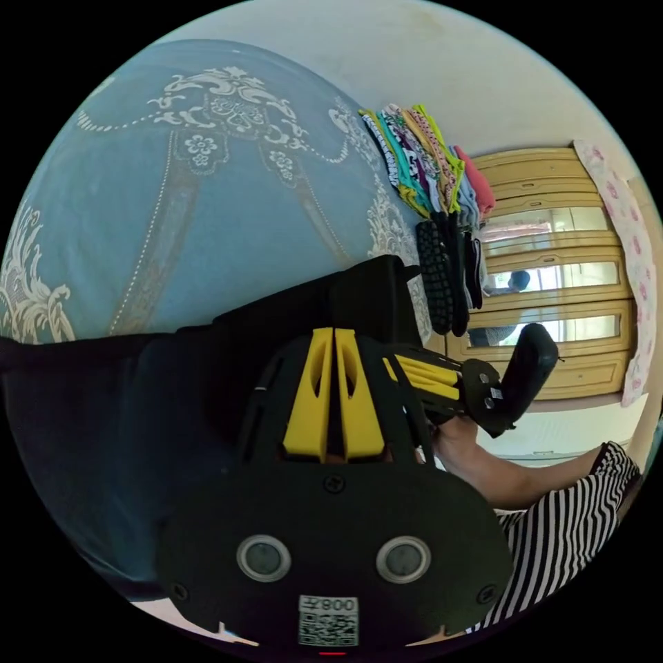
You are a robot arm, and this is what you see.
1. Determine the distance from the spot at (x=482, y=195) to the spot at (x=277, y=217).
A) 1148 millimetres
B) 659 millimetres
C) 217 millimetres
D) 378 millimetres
A) 1148 millimetres
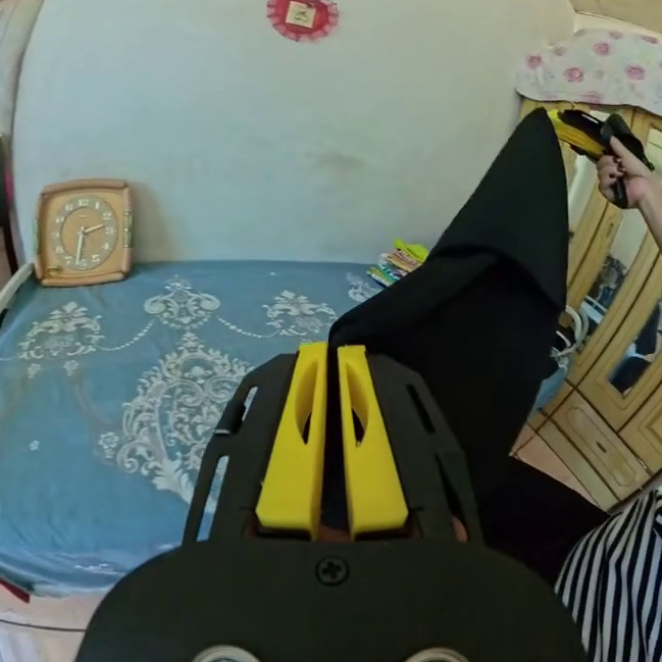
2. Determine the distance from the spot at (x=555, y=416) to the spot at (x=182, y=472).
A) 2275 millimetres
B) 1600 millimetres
A) 2275 millimetres
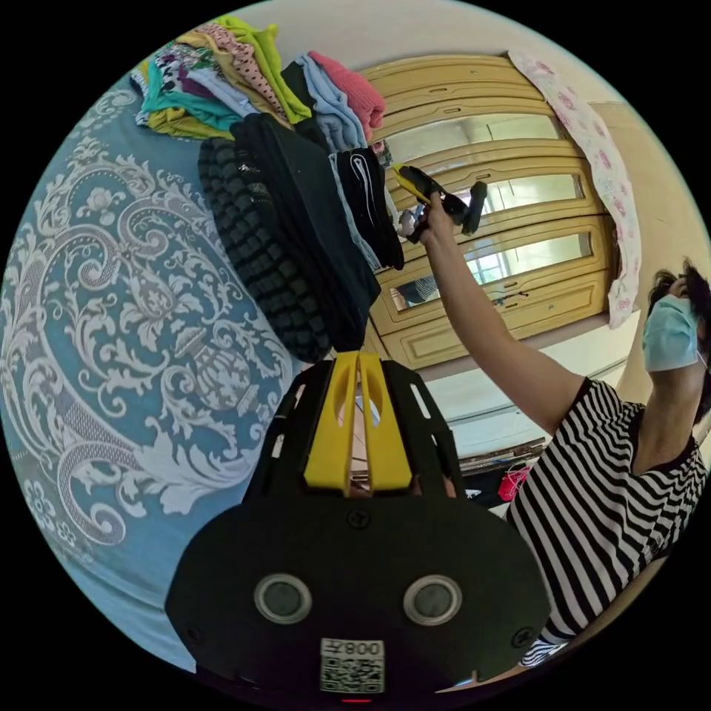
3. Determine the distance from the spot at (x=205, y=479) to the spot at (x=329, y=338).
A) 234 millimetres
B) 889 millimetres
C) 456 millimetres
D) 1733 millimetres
A) 234 millimetres
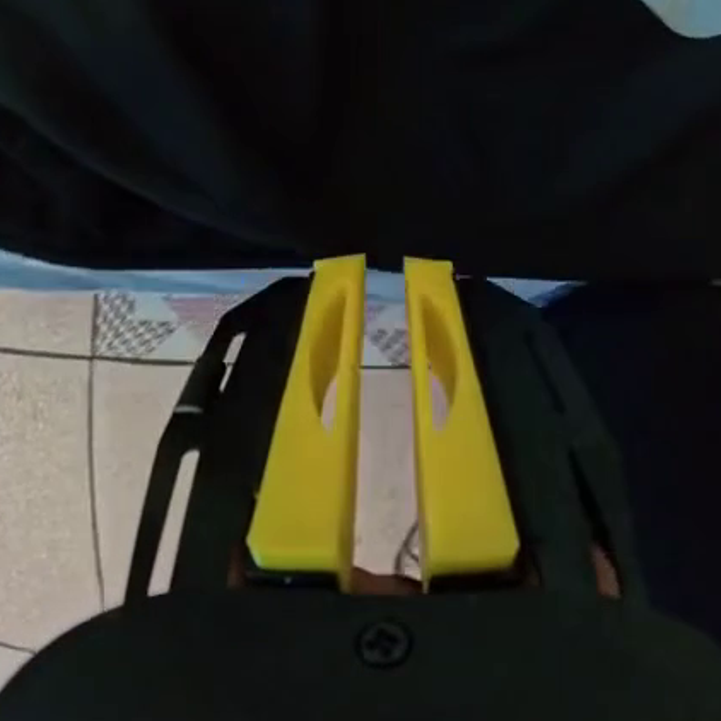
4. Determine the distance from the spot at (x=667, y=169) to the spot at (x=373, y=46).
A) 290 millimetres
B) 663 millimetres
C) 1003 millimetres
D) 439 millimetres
A) 290 millimetres
